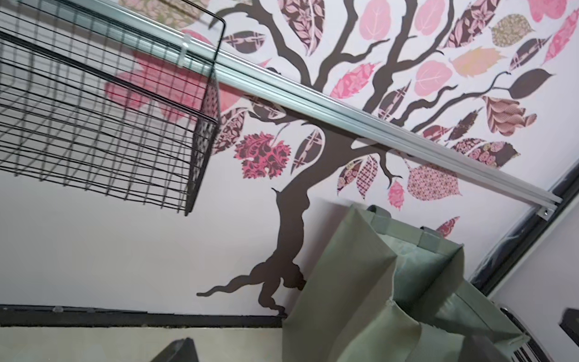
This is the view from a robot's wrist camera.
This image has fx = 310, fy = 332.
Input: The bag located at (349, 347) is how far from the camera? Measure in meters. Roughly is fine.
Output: Roughly 0.39 m.
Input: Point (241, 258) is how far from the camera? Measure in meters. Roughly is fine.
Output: Roughly 0.57 m.
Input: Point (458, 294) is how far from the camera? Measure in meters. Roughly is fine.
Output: Roughly 0.48 m.
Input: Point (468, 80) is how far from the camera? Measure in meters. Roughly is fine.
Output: Roughly 0.48 m.
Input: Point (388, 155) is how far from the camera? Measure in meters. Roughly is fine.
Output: Roughly 0.53 m.
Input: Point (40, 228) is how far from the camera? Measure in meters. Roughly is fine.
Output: Roughly 0.45 m.
